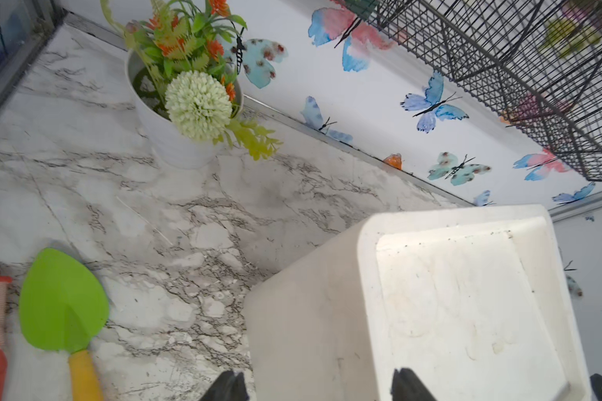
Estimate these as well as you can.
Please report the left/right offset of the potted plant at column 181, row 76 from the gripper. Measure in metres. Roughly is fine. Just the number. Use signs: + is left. 0.13
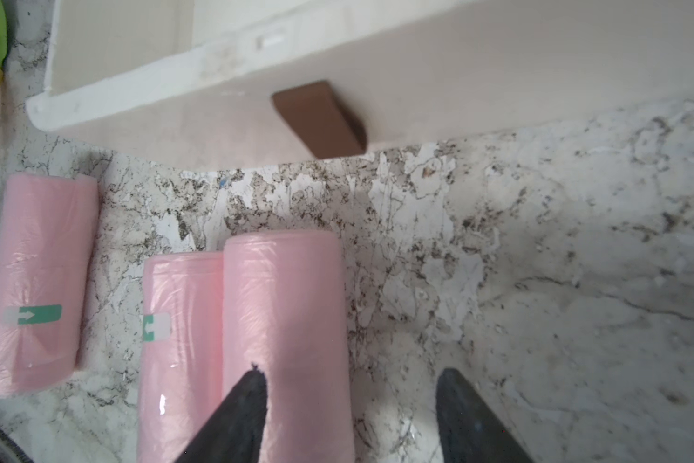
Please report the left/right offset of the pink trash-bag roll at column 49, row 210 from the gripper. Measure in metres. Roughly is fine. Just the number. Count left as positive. 0.19
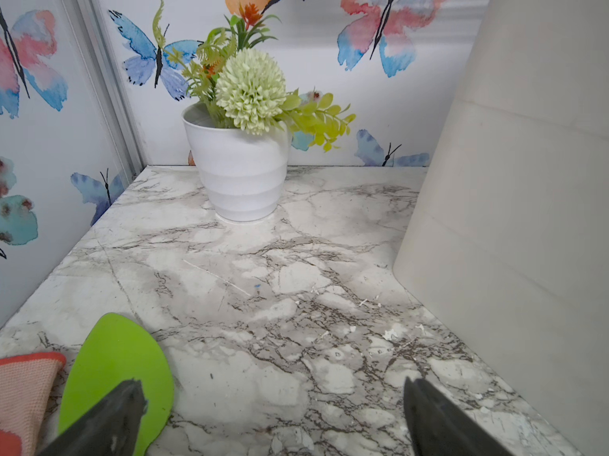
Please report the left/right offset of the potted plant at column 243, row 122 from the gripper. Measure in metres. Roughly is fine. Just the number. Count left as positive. 0.02
